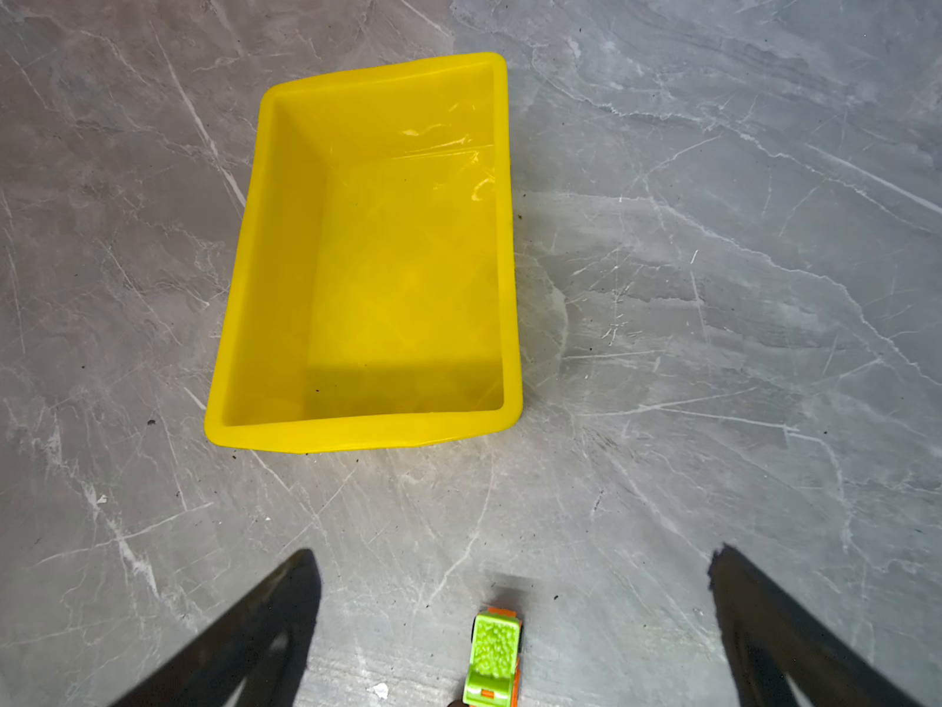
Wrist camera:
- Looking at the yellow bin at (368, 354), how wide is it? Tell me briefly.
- I'd estimate 174 mm.
